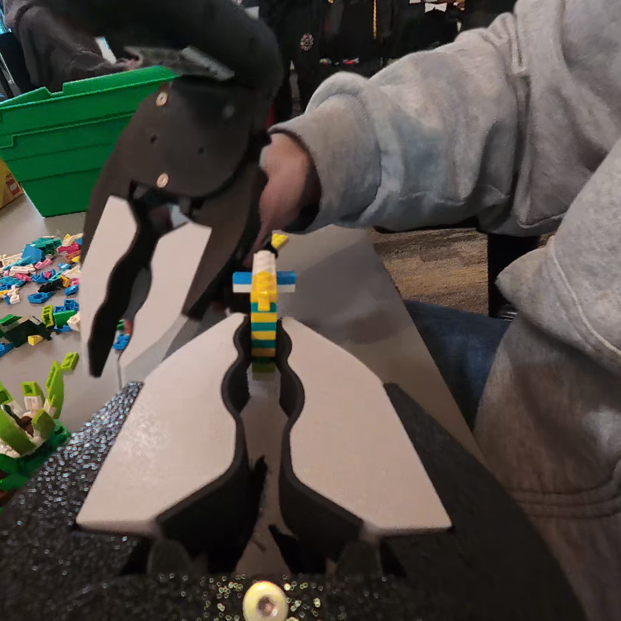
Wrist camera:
Operator: Which object lies further away from the lens, the spot at (401,403) or the spot at (603,202)?
Robot: the spot at (603,202)
Operator: Which is the more distant of the spot at (63,323) and the spot at (151,61)?
Robot: the spot at (63,323)
Operator: What is the depth value of the spot at (203,103)?
Robot: 17.7 centimeters
Operator: Tell me the distance from the viewpoint to the spot at (108,1).
Robot: 11.3 centimeters
Operator: How distant is the spot at (151,61) from the spot at (603,202)?
Robot: 20.3 centimeters
